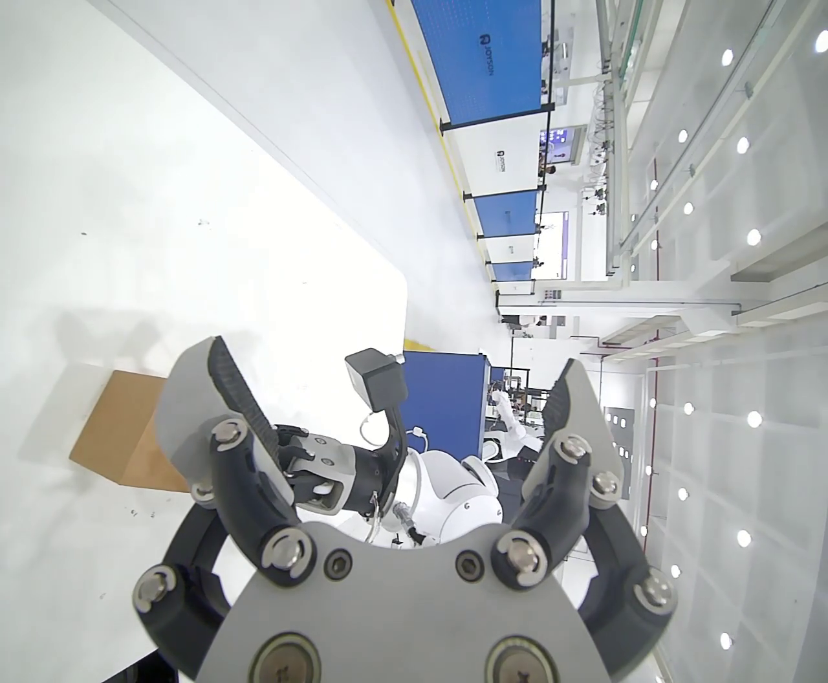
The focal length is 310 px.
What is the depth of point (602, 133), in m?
5.81
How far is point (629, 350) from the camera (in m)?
6.70
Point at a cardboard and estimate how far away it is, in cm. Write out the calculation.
Position in the image: (116, 444)
Edges: (127, 485), (145, 375)
Span in the image = √((145 - 127)² + (485 - 375)²) = 111 px
Physical span ≈ 8.6 cm
Depth = focal length × physical span / span in the image = 310 × 8.6 / 111 = 24.0 cm
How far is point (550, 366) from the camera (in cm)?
687.8
